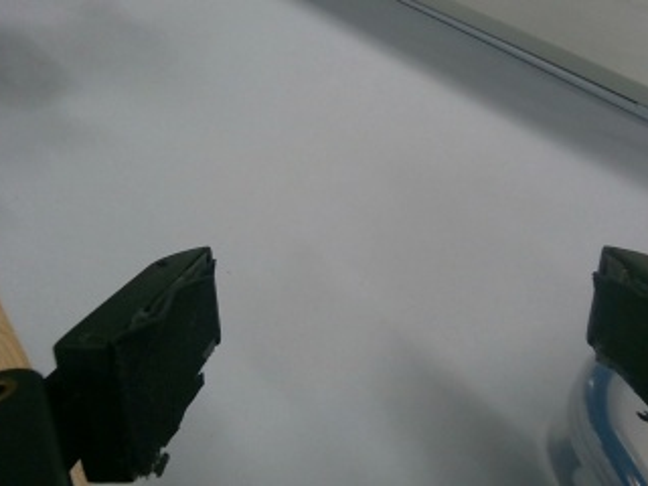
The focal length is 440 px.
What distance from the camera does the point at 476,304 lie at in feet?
0.53

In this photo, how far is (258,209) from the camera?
20.2cm

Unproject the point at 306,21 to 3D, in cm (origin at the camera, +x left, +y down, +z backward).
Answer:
(1.1, -14.2, -28.4)

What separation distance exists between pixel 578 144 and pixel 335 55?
0.14m

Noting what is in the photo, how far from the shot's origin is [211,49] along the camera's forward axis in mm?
278

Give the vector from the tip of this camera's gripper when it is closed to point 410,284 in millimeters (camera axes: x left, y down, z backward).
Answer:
(-14, 8, -59)

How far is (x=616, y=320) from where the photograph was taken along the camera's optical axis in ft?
0.26

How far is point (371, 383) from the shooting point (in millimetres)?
152

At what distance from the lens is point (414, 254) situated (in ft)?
0.58

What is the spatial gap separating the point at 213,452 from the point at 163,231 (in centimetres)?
9.8

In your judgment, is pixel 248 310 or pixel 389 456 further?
pixel 248 310

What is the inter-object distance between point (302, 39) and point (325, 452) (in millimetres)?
235

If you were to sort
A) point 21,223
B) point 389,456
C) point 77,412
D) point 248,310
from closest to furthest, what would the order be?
1. point 77,412
2. point 389,456
3. point 248,310
4. point 21,223

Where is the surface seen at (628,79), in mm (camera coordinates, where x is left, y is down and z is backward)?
(-148, -79, -199)

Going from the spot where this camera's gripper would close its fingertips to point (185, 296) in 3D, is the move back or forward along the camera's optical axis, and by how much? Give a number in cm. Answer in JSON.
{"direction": "back", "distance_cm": 3.1}

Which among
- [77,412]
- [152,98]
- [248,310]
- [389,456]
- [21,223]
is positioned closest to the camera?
[77,412]

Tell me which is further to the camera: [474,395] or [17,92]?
[17,92]

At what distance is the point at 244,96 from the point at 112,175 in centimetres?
8.0

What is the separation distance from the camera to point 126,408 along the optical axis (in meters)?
0.06

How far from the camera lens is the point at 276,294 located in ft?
0.58

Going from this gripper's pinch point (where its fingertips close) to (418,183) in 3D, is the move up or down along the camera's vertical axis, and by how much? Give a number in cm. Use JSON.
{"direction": "up", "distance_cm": 3.6}

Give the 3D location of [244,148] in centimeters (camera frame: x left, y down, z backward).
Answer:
(4.0, -4.7, -22.5)

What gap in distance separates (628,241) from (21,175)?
28.5cm

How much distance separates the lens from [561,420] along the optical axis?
0.14 metres

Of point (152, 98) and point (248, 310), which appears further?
point (152, 98)

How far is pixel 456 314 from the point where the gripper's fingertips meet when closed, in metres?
0.06

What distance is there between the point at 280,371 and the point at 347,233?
2.48 inches
